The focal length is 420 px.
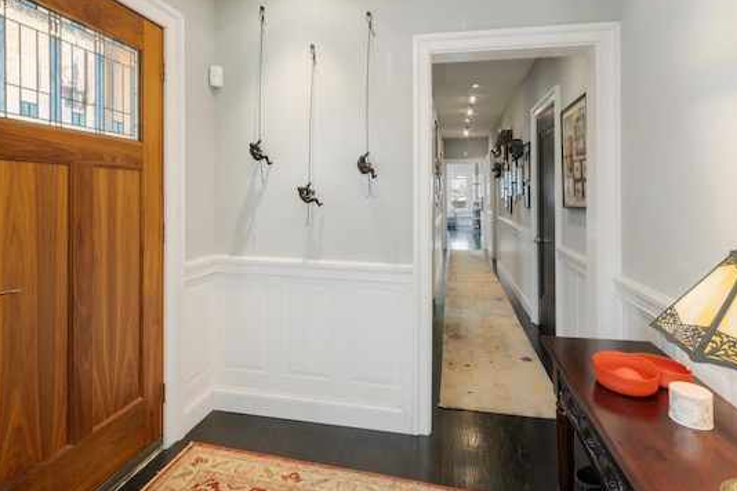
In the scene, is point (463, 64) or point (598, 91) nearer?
point (598, 91)

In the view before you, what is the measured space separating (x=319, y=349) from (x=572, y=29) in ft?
7.45

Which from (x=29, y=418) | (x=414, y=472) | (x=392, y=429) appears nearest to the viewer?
(x=29, y=418)

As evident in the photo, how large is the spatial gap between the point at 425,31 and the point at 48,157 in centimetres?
190

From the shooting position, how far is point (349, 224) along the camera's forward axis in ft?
8.13

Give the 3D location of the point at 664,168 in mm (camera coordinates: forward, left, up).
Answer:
(1697, -1229, 319)

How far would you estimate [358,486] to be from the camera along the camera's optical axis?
1.96 metres

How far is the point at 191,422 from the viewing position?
2.49 meters

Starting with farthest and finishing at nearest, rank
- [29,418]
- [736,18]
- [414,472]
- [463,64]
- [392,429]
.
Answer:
[463,64]
[392,429]
[414,472]
[29,418]
[736,18]

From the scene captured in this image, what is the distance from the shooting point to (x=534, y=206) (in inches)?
174

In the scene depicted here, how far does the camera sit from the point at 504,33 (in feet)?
7.25

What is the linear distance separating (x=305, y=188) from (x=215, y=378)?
1.35m

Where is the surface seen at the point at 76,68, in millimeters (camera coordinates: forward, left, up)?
(1777, 1227, 748)

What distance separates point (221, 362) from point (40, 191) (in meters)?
1.46

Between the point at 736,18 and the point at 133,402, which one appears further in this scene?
the point at 133,402

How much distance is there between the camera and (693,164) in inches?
58.3

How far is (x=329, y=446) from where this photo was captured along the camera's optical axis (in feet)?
7.54

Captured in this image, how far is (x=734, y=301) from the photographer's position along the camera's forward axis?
0.79m

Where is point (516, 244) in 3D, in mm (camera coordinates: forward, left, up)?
(5849, -2097, 14)

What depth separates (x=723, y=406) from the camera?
1.23 meters

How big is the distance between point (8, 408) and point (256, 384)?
1278 mm

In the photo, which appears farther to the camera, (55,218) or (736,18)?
(55,218)

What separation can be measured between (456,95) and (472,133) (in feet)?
13.3
